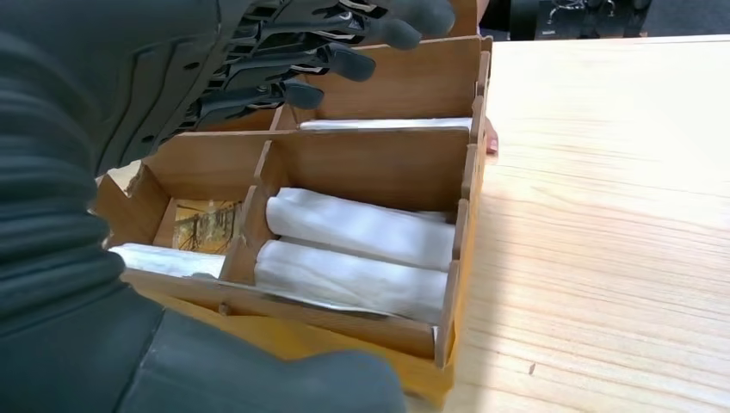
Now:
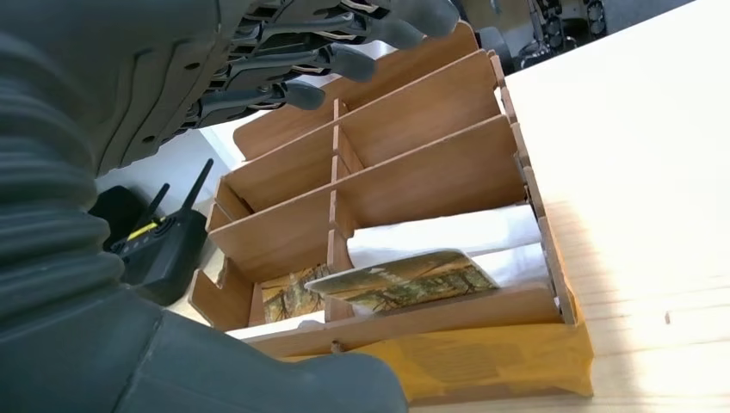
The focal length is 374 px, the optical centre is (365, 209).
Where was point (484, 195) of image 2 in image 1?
[421, 197]
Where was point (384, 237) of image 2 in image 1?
[306, 208]
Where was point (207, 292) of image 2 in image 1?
[113, 199]
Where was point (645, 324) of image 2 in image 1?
[513, 367]
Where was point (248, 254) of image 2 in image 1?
[169, 169]
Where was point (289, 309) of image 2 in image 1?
[199, 237]
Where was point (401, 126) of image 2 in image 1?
[366, 88]
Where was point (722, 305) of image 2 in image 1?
[582, 372]
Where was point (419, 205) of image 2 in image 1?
[354, 183]
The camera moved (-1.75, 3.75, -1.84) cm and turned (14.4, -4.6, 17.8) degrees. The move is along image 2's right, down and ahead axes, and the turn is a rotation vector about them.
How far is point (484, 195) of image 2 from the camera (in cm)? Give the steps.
In image 1: (421, 197)
Lens distortion: small
With the camera's turn undone = (421, 197) rotated by (-14.4, 4.6, -17.8) degrees = (461, 269)
Disparity in y = 269 − 195 = 74 px
Pixels from centre = 269 − 209 = 60 px
Depth = (focal length × move down − pixels from centre × move ahead) / disparity = (374 × 3.75 − 60 × (-1.84)) / 74 = (1402.5 − (-110.4)) / 74 = 1512.9 / 74 = 20.4 cm
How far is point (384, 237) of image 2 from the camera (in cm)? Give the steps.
In image 1: (306, 208)
Lens distortion: small
With the camera's turn undone = (306, 208) rotated by (-14.4, 4.6, -17.8) degrees = (352, 316)
Disparity in y = 316 − 237 = 79 px
Pixels from centre = 316 − 209 = 107 px
Depth = (focal length × move down − pixels from centre × move ahead) / disparity = (374 × 3.75 − 107 × (-1.84)) / 79 = (1402.5 − (-196.88)) / 79 = 1599.38 / 79 = 20.2 cm
